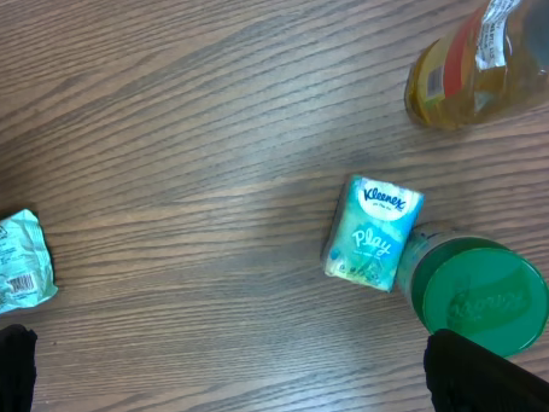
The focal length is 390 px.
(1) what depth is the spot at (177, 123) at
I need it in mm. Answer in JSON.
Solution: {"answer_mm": 307}
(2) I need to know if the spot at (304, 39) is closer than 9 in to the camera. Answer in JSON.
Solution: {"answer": false}
